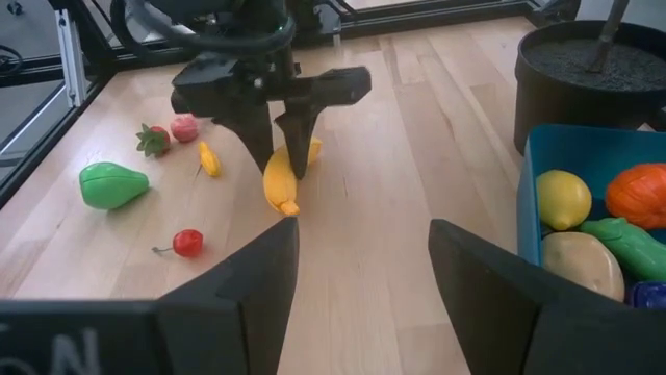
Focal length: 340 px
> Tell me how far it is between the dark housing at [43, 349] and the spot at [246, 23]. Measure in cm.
About 26.2 cm.
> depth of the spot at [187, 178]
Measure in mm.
Approximately 380 mm.
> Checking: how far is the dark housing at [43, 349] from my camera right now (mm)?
Roughly 36 mm.
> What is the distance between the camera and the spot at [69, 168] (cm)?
Roughly 42.4 cm from the viewpoint.
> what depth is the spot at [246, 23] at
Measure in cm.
Close to 25.5 cm.
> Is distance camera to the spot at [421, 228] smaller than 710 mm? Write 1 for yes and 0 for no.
1
